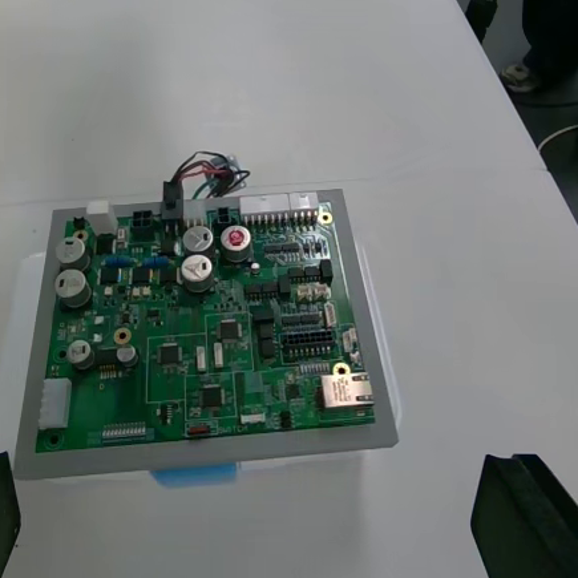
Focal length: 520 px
In the image, is the silver capacitor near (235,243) up or down from the green circuit board near (266,338)?
Options: down | up
up
Is the silver capacitor too wide to grasp if the fingers open to 7 mm?
Options: No | Yes
Yes
